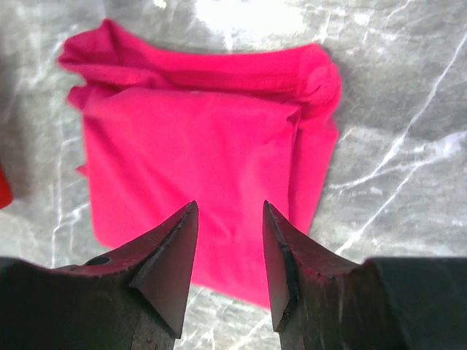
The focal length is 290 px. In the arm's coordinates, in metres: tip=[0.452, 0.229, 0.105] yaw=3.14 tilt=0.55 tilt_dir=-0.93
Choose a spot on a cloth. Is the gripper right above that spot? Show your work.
Cloth: pixel (229, 133)
Spot straight below the gripper: (264, 162)
Gap right in the image ≈ -0.025 m
Gap up in the image ≈ 0.020 m
Image right, in the arm's axes = (cos(yaw), sin(yaw)) = (cos(3.14), sin(3.14)) = (-1.000, 0.002)
Image up, in the arm's axes = (-sin(yaw), cos(yaw)) = (-0.002, -1.000)
Move = gap right * image right + gap up * image up = -0.025 * (-1.000, 0.002) + 0.020 * (-0.002, -1.000) = (0.025, -0.020) m
New position = tip + move = (0.452, 0.229) + (0.025, -0.020) = (0.477, 0.209) m
Length of the move = sqrt(0.025^2 + (-0.020)^2) = 0.032 m
Lined up (within 0.02 m)? 0.032 >= 0.02, so no
